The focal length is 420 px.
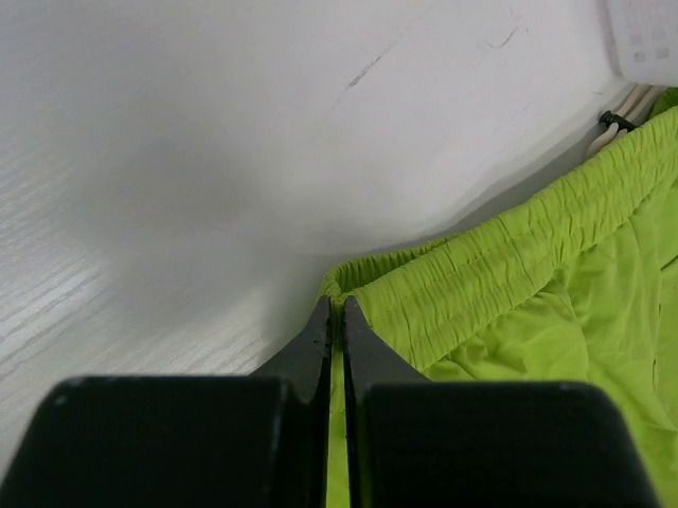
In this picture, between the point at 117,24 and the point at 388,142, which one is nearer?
the point at 117,24

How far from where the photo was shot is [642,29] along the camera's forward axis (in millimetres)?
245

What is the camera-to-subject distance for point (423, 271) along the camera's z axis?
18.3 centimetres

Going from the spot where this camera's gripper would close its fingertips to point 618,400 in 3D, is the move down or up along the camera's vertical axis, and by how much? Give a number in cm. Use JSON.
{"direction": "down", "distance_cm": 8.1}

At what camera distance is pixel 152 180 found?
0.15 metres

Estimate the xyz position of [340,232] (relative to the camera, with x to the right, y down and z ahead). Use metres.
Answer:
(-0.001, -0.011, 0.189)

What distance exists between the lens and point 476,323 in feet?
0.64

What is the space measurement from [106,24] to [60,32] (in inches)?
0.55

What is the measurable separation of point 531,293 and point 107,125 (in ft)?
0.65

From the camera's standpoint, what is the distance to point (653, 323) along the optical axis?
26.9 centimetres

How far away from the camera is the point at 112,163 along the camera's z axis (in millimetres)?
145

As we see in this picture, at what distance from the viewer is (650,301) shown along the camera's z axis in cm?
26.6

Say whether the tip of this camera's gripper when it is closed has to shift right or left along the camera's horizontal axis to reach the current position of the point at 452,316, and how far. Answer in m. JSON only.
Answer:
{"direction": "right", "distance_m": 0.052}

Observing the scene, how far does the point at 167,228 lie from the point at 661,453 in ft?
1.20

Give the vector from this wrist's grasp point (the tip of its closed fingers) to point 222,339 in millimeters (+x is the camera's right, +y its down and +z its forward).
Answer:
(-48, 16, 22)

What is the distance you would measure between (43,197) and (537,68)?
0.809 feet

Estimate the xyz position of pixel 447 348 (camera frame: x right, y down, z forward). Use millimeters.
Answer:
(47, 41, 184)

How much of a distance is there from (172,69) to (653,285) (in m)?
0.30

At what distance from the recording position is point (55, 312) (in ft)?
0.47

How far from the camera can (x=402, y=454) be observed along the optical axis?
31mm

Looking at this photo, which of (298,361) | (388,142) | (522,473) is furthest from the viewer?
(388,142)

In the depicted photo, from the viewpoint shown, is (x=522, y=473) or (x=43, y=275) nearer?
(x=522, y=473)

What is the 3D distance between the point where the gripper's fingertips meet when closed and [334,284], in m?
0.02

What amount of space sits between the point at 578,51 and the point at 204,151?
230 millimetres

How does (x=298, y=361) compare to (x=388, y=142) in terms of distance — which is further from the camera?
(x=388, y=142)

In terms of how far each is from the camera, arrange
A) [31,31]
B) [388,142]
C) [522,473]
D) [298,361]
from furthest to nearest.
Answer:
[388,142] → [31,31] → [298,361] → [522,473]

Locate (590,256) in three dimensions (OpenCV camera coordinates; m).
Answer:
(0.146, -0.001, 0.241)
